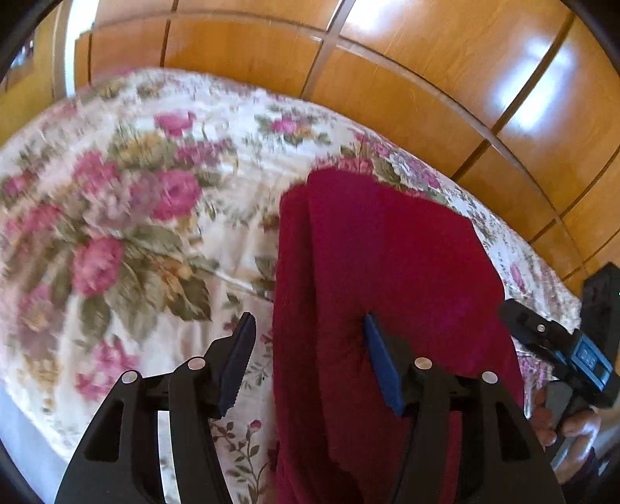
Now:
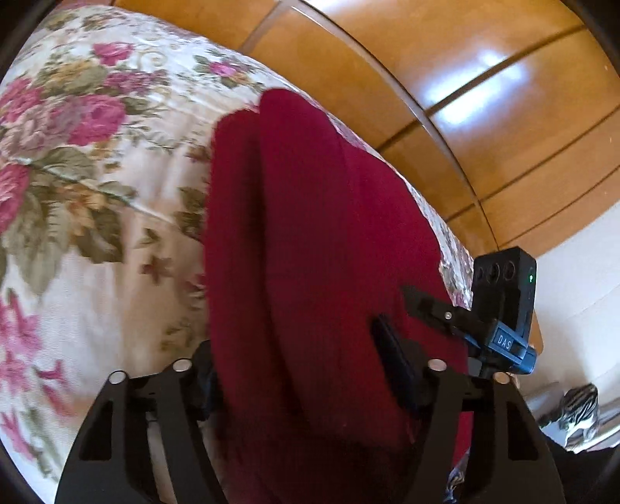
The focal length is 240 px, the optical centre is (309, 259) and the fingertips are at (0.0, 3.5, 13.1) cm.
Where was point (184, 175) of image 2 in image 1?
[259, 245]
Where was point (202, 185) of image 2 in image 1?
[275, 252]
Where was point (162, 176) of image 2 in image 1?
[240, 248]
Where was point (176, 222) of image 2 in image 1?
[254, 288]
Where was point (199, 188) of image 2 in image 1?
[273, 255]
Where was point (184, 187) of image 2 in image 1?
[259, 256]
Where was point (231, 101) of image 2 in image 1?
[297, 161]
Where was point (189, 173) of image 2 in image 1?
[264, 242]
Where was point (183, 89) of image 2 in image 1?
[250, 156]
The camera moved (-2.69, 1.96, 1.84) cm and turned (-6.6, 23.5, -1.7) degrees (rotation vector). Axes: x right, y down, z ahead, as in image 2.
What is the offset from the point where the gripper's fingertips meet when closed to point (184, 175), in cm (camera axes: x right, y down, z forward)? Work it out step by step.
Same point in image 1: (259, 245)
Lens distortion: too large to triangulate
Depth ≈ 12.7 cm
Right of the camera ≈ -7.7 cm
Down from the camera ≈ -5.2 cm
Offset = (right, down, depth) - fingertips = (-7.7, -5.2, 12.7) - (0.0, 3.5, 13.1) = (-7.7, -8.7, -0.4) cm
Between the fingers? no
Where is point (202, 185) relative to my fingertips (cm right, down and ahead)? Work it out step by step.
Same point in image 1: (275, 252)
Lens distortion: too large to triangulate
Depth ≈ 13.4 cm
Right of the camera ≈ -6.7 cm
Down from the camera ≈ -4.6 cm
Offset = (right, down, depth) - fingertips = (-6.7, -4.6, 13.4) - (0.0, 3.5, 13.1) = (-6.7, -8.1, 0.3) cm
Between the fingers? no
